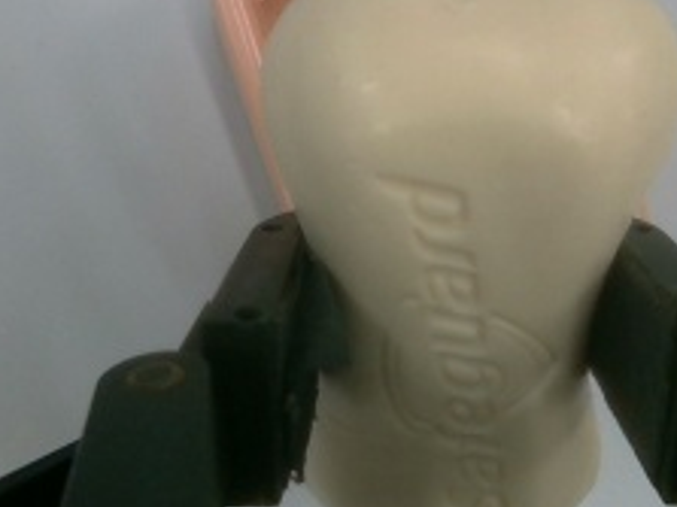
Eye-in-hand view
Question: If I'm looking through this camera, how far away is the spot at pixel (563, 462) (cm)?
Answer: Roughly 9.4cm

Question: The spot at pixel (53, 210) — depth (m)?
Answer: Roughly 0.177m

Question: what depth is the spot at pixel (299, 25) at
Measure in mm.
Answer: Roughly 80mm

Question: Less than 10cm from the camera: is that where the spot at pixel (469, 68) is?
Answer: Yep

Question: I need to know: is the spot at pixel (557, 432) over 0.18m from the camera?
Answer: Nope

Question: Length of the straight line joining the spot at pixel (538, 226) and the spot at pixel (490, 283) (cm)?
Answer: Roughly 0.9cm

